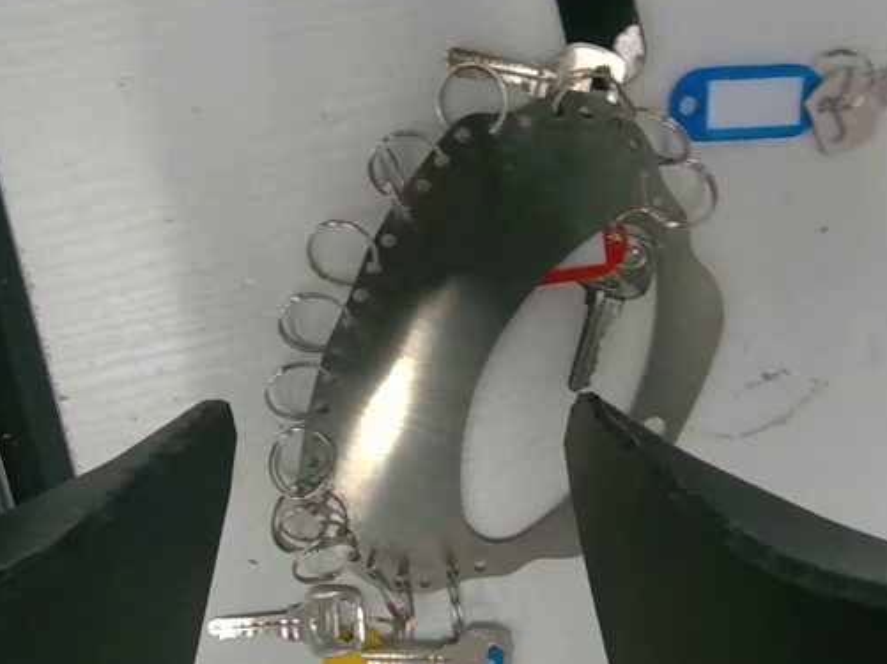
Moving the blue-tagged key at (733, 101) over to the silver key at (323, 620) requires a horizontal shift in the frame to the left.
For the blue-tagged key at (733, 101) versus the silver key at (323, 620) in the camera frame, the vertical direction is up.
